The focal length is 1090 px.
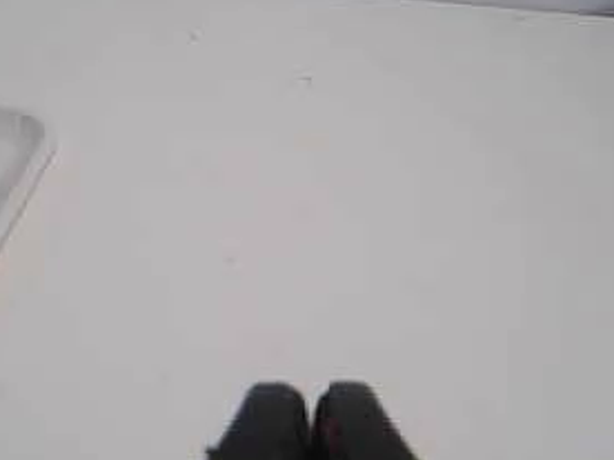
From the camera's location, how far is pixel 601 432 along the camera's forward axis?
1.274ft

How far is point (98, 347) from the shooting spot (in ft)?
1.304

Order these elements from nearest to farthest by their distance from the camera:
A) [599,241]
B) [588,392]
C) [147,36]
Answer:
1. [588,392]
2. [599,241]
3. [147,36]

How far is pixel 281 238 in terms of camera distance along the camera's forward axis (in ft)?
1.530

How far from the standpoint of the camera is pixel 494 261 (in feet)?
1.536

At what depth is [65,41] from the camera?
607 mm

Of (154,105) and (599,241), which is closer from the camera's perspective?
(599,241)

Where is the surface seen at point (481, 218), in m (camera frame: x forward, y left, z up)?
(0.496, -0.079, 0.005)

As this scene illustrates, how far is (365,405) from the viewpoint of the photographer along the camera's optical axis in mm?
109

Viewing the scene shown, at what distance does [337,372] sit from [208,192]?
0.128 metres

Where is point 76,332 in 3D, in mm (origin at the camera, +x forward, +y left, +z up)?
(403, 85, -38)

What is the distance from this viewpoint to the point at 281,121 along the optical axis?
554mm

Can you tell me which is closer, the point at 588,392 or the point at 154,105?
the point at 588,392

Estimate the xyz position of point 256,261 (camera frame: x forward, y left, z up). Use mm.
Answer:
(451, 21, -13)

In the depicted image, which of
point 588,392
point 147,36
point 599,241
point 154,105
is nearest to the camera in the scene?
point 588,392

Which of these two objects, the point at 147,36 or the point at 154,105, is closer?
the point at 154,105

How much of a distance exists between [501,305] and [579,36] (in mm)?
295

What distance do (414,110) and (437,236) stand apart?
0.395ft

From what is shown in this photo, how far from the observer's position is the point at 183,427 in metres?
0.368

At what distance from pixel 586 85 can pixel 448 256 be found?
0.677ft

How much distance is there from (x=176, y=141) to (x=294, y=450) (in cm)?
43.6

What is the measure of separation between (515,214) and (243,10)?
0.248m

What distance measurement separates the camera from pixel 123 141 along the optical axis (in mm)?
522
